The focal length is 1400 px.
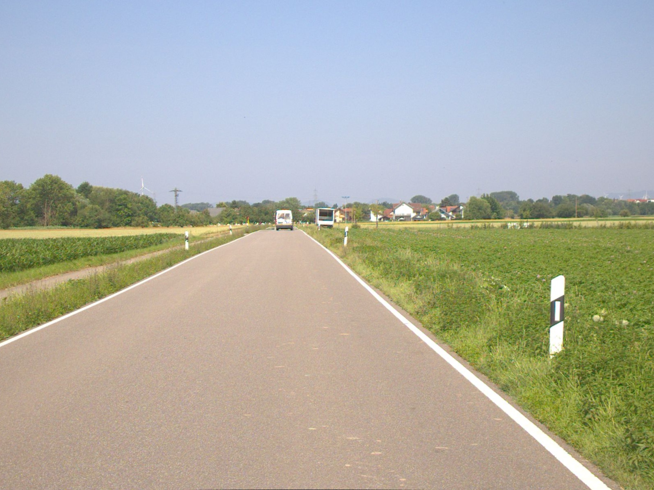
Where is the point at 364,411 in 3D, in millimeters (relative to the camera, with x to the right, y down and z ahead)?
(293, 1304, 11030)

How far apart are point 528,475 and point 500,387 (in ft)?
14.6

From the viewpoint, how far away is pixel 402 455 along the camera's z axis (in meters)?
9.07

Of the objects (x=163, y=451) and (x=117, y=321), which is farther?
(x=117, y=321)

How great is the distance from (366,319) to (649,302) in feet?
14.8

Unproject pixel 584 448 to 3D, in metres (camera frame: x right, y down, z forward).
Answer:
(1.75, 1.37, 9.52)

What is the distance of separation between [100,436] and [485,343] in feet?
23.2

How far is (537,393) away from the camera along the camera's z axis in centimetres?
1207

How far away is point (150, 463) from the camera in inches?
340

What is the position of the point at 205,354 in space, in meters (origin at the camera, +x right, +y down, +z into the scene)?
(-1.38, 1.23, 15.81)

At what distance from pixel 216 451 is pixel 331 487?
144cm

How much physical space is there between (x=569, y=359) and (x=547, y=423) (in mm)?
1865

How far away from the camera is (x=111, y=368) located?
1453cm

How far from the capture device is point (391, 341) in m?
17.5

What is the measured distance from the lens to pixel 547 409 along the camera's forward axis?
36.6 feet

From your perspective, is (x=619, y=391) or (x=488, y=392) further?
(x=488, y=392)

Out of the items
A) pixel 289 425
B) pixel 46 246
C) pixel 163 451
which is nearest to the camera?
pixel 163 451

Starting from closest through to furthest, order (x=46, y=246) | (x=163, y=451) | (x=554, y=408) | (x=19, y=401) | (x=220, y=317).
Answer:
(x=163, y=451) < (x=554, y=408) < (x=19, y=401) < (x=220, y=317) < (x=46, y=246)

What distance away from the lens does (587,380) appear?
11.3 metres

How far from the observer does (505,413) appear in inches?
442

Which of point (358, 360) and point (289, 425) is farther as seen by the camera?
point (358, 360)

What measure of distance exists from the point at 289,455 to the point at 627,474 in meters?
2.11

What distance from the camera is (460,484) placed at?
8.13 metres
